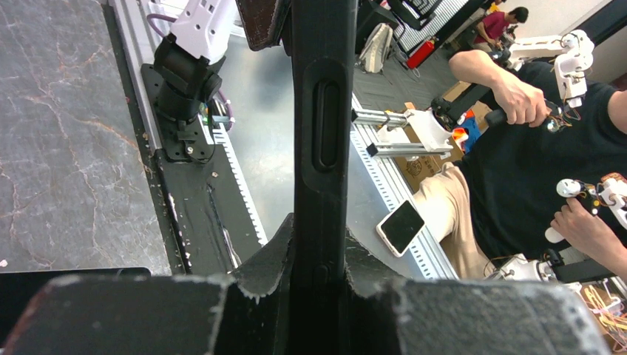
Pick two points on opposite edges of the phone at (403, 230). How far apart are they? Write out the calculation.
Real size ≈ 7.5 cm
Edge pixels: (390, 213), (411, 240)
Size in the image = √((411 − 390)² + (240 − 213)²) = 34 px
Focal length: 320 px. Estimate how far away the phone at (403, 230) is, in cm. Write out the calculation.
Depth = focal length × real size ÷ size in the image = 320 × 7.5 ÷ 34 = 70.6 cm
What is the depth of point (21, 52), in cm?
44.2
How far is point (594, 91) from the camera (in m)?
0.76
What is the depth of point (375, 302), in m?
0.04
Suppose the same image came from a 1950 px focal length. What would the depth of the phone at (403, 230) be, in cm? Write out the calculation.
Depth = focal length × real size ÷ size in the image = 1950 × 7.5 ÷ 34 = 430.1 cm
